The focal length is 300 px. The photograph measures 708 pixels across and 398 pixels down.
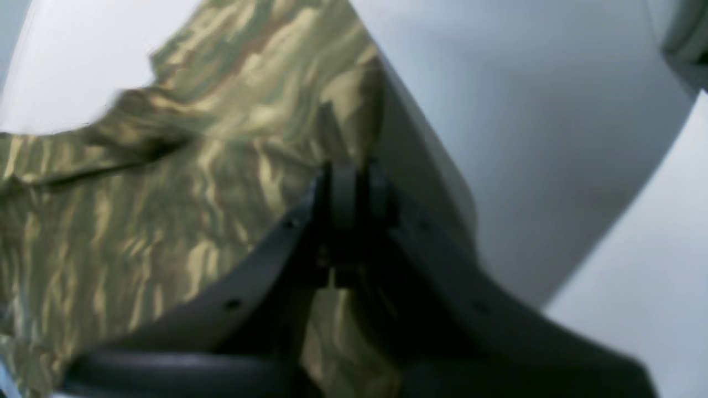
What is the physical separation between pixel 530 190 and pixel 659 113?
0.062 metres

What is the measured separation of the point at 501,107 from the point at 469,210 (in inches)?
2.26

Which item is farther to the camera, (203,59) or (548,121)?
(203,59)

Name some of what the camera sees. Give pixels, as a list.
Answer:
- cloth [139,194]

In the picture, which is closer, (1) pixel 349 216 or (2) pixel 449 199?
(1) pixel 349 216

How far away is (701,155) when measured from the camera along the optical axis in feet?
0.414

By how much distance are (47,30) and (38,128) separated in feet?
0.468

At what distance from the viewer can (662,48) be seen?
136mm

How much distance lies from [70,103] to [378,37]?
0.369 meters

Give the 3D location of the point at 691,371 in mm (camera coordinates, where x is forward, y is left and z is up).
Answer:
(119, -136, -70)

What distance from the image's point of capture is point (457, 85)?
0.170m

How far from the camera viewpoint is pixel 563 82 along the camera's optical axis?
150 mm

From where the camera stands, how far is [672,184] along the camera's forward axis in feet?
0.423

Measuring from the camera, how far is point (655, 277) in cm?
12.7

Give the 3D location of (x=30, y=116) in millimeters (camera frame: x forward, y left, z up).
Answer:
(376, 410, 105)

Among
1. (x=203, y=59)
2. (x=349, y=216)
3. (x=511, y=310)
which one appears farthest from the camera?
(x=203, y=59)

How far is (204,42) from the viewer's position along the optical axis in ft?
0.789

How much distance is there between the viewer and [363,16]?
20.0cm
